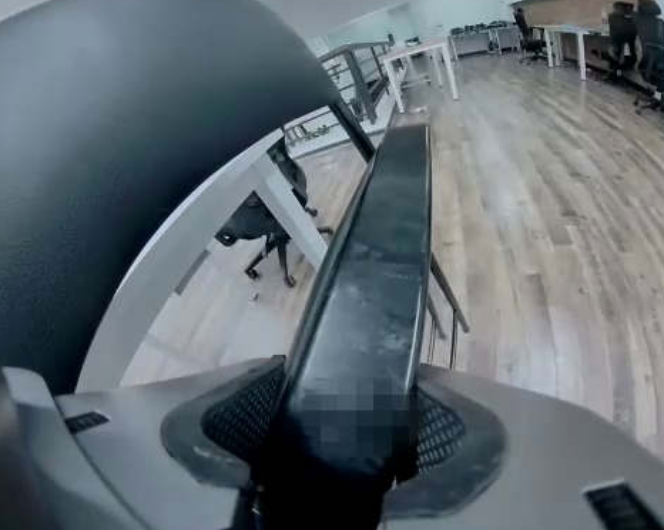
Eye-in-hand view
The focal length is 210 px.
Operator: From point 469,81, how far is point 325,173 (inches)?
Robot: Approx. 115.2 inches.
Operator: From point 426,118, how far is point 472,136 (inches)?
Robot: Approx. 30.1 inches.
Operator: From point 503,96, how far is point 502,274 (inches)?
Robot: Approx. 99.3 inches.
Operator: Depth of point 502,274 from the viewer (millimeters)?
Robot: Approx. 723 millimeters.
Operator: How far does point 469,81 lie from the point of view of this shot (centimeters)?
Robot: Approx. 232.4 centimeters.
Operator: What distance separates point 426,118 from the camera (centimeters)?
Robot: Approx. 192.0 centimeters.
